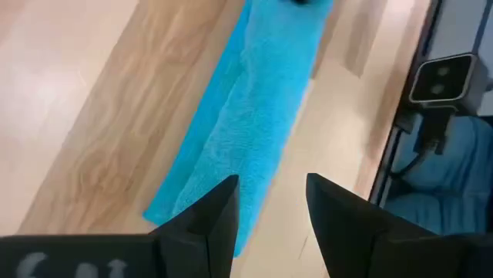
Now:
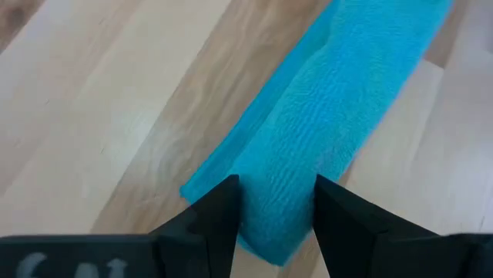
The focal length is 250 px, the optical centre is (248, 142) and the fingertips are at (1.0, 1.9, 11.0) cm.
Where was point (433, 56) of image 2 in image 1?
[312, 74]
